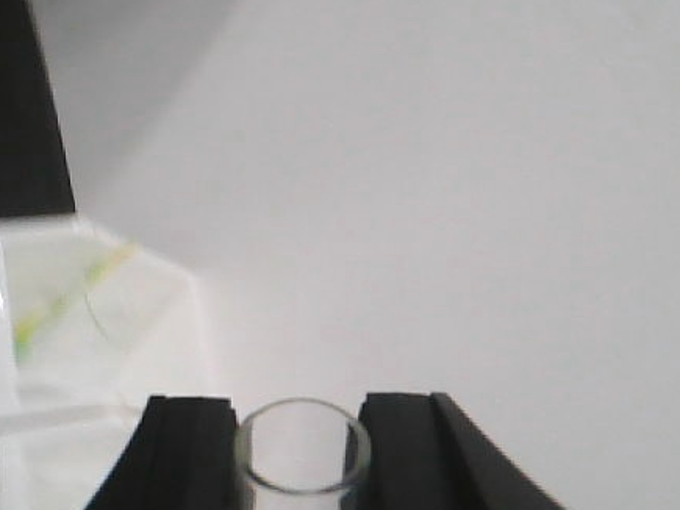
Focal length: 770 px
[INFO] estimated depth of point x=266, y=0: 81.0 centimeters
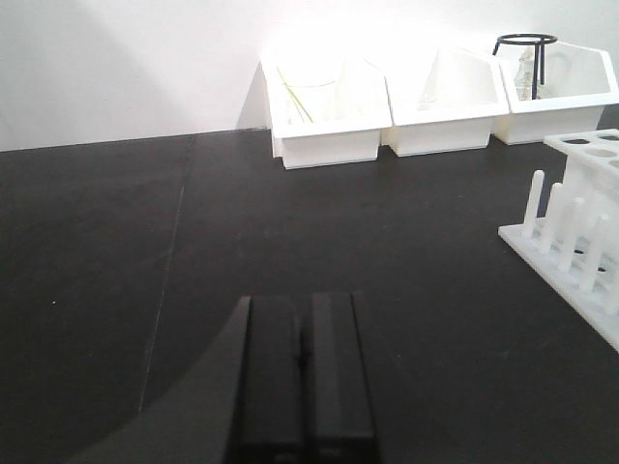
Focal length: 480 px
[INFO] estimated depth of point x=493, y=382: 30.9 centimeters
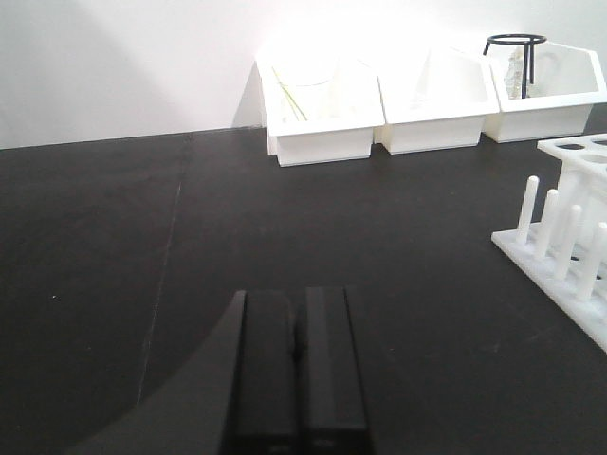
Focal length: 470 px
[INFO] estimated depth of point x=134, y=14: 73.4 centimeters
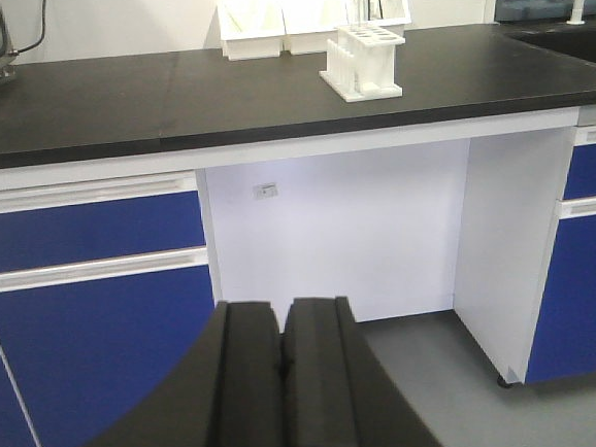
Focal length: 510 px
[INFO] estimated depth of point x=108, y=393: 100.2 centimeters
